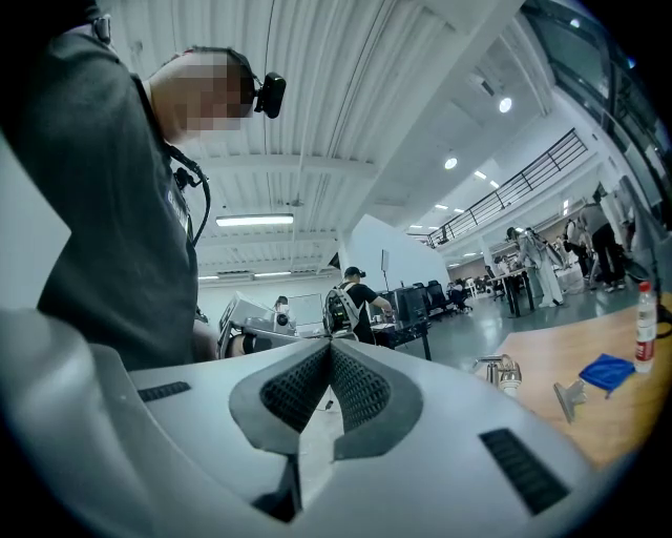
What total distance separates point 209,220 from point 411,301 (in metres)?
4.556

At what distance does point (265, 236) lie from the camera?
128.59 inches

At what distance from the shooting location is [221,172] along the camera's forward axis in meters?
1.454

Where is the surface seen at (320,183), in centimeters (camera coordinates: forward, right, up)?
(218.2, -20.7, 121.7)

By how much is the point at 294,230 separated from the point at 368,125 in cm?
219.9

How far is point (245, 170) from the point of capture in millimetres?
1539

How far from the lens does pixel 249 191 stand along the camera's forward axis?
6.649ft

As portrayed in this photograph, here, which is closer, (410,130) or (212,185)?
(410,130)

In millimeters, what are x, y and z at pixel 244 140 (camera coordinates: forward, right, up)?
(1295, -970, 1344)

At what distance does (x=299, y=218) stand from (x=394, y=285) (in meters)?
2.645

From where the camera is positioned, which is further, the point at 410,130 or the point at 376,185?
the point at 376,185

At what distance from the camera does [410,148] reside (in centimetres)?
148.0

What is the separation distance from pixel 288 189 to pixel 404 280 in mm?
3437

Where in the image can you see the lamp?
(500,371)

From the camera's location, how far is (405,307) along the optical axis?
3469 millimetres

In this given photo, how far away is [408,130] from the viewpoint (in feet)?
4.064

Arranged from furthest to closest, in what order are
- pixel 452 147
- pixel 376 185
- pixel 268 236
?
pixel 452 147 > pixel 268 236 > pixel 376 185

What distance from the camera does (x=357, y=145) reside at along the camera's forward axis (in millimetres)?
1640
